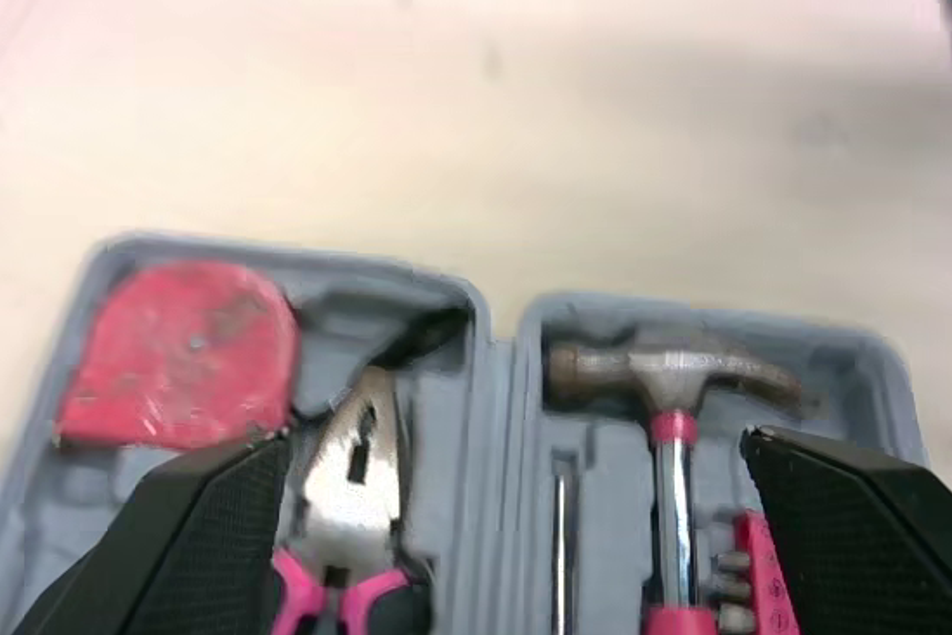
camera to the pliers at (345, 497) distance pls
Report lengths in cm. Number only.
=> 17.6
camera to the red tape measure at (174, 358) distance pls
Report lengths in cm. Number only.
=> 18.9
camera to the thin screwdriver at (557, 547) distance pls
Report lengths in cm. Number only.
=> 17.6
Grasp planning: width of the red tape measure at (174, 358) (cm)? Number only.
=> 6.0
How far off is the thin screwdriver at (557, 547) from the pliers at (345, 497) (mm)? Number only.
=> 56
